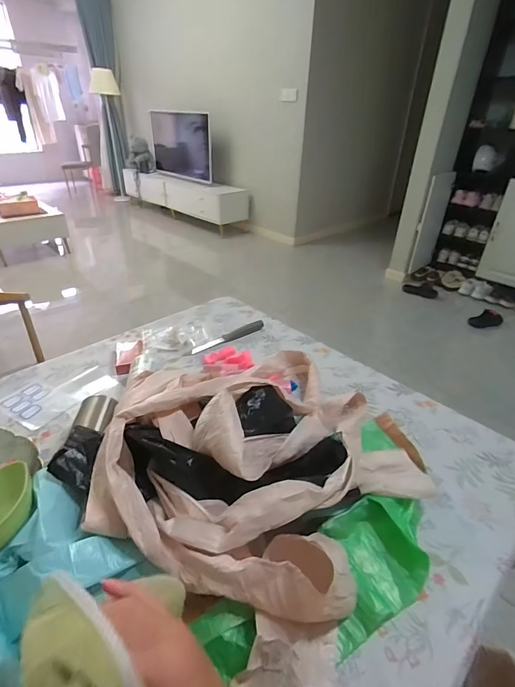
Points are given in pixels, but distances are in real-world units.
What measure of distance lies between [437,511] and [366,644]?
0.207 m

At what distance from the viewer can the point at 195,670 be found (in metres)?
0.252

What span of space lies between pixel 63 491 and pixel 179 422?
0.160 m

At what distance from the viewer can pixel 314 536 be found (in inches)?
17.22

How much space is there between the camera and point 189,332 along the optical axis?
2.839ft

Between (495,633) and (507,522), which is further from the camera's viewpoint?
(495,633)

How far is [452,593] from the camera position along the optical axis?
1.388 feet

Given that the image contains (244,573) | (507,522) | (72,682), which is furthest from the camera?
(507,522)

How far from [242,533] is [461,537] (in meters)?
0.295

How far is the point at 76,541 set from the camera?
0.400 meters

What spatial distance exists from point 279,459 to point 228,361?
324 millimetres

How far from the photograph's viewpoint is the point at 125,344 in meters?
0.804

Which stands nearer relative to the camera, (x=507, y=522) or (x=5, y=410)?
(x=507, y=522)

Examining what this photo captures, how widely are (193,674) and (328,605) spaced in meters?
0.164

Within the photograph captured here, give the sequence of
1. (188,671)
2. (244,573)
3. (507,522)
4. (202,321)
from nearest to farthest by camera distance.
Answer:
(188,671) → (244,573) → (507,522) → (202,321)

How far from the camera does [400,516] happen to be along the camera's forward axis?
0.477m

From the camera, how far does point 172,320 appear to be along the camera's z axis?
91.3 cm

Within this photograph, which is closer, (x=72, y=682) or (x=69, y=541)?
(x=72, y=682)

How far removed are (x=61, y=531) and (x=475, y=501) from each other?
54.4 cm

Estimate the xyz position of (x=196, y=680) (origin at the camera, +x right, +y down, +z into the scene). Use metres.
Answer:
(-0.041, 0.225, 0.247)

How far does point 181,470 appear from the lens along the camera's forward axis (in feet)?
1.477

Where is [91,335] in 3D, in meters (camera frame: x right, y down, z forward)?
(-0.966, -0.048, 2.157)

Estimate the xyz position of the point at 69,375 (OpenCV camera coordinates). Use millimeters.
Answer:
(-374, 64, 733)
